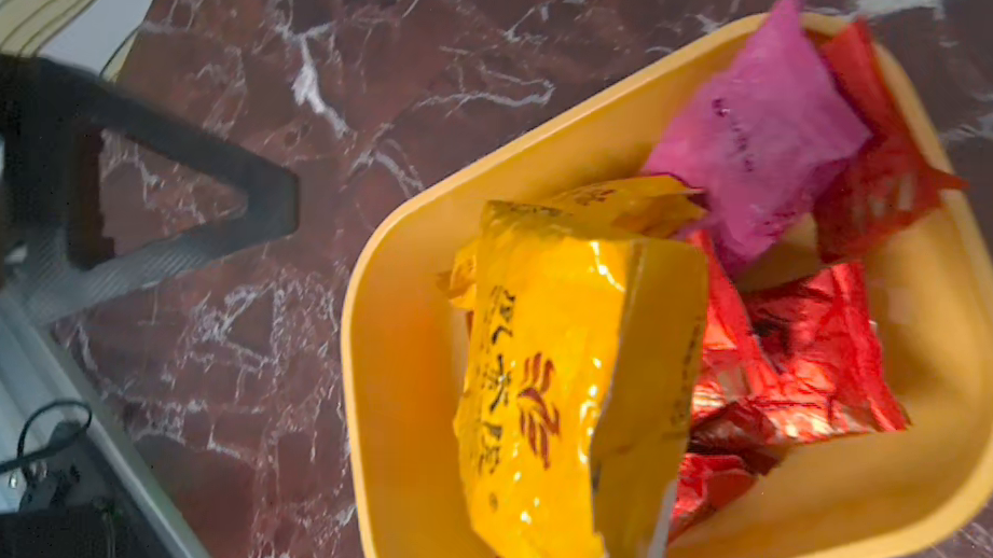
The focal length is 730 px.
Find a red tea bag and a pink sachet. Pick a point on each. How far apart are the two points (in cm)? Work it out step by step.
Red tea bag: at (830, 398), depth ≈ 24.7 cm
Pink sachet: at (766, 134), depth ≈ 23.5 cm
Offset in the image plane ≈ 8.6 cm
Depth offset = 24.7 - 23.5 = 1.2 cm
Distance = √(offset in the image plane² + depth offset²) = √(8.6² + 1.2²) = 8.7 cm
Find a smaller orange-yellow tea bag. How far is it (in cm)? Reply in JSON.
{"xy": [571, 424], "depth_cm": 10.2}
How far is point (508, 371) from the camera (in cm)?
12.3
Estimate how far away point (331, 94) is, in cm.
45.7
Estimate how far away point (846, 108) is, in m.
0.214
